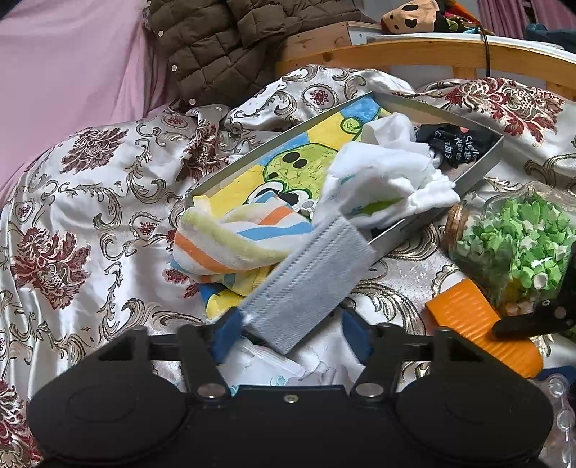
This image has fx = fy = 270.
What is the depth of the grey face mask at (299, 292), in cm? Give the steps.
Real size: about 8.3 cm
Endpoints: (257, 336), (359, 233)
Size in pixels = sqrt((359 - 257)^2 + (336 - 233)^2) = 145 px
Depth = focal length * real size / size in pixels = 270 * 8.3 / 145 = 15.5 cm
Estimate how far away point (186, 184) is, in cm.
49.3
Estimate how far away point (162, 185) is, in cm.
44.9
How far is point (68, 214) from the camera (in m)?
0.348
